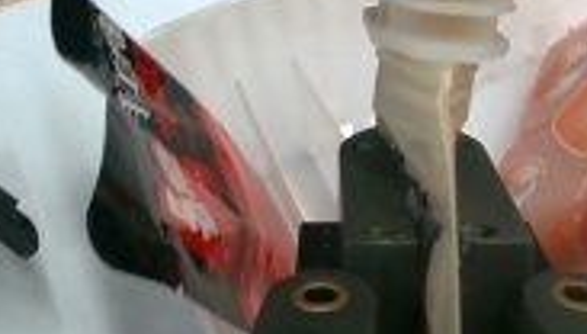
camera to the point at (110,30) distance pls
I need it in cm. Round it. About 22 cm
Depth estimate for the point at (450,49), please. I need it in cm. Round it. About 9 cm
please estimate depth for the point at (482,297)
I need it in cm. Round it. About 8 cm
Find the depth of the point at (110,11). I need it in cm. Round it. About 41 cm
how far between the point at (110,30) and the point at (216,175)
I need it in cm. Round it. About 6 cm
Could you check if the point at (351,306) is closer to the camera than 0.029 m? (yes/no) No
